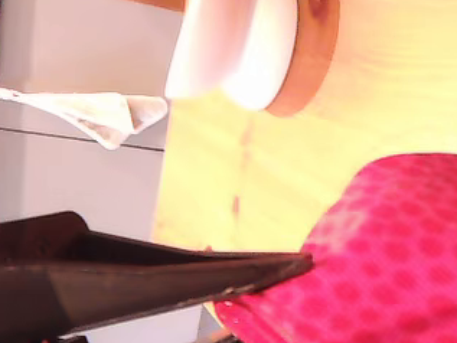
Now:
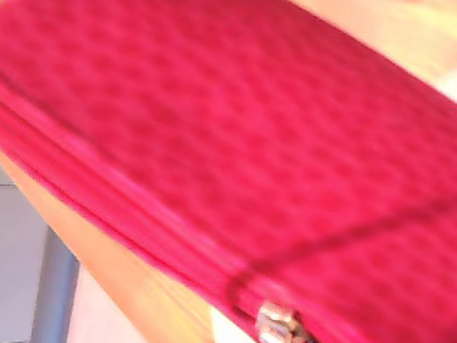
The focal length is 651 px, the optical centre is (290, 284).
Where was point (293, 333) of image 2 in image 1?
moved
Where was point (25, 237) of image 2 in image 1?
[184, 328]
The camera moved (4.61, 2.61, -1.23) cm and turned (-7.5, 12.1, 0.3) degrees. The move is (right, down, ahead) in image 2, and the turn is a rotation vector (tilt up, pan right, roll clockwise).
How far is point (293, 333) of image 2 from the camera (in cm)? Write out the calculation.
Same point in image 1: it moved, so can't triangulate
Depth ≈ 12.4 cm
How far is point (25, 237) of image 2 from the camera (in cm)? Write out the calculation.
Same point in image 1: (184, 328)
Lens distortion: small
Corrected for the turn = (184, 328) rotated by (7.5, -12.1, -0.3) degrees = (35, 243)
Disparity in x = 35 - 25 = 10 px
Pixels from centre = 35 - 290 = -255 px
Depth = (focal length · move right - pixels from centre · move ahead) / disparity = (651 · 4.61 - (-255) · (-1.23)) / 10 = (3001.11 - 313.65) / 10 = 2687.46 / 10 = 268.7 cm
